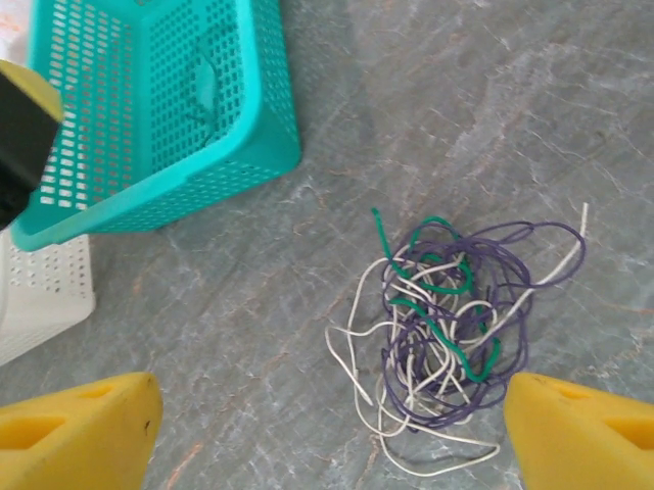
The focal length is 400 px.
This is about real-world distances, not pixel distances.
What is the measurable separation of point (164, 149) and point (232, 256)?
0.516 ft

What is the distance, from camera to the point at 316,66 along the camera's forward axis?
345 mm

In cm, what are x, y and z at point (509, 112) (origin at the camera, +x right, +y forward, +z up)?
(11.6, 25.9, 8.4)

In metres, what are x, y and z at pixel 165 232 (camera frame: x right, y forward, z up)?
(-0.165, 0.395, 0.009)

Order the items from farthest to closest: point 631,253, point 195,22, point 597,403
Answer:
point 195,22, point 631,253, point 597,403

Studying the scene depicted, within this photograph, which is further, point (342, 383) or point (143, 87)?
point (143, 87)

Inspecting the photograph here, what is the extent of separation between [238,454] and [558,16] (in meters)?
0.383

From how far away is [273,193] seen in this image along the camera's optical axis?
0.340m

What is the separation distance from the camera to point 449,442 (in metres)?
0.238

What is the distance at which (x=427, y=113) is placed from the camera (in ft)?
0.940

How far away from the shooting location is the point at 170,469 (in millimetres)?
334

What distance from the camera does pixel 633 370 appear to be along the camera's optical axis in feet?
0.668

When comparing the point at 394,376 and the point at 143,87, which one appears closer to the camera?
the point at 394,376

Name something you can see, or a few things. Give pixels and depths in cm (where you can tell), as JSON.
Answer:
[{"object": "teal basket", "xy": [154, 195], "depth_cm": 25.1}, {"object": "cables", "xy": [450, 327]}, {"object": "table", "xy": [460, 102], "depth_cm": 27.7}]

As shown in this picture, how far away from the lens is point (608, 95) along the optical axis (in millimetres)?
234

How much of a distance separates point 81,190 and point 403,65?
0.309 meters

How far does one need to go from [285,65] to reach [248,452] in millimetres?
314

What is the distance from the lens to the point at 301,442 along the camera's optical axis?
0.282 metres
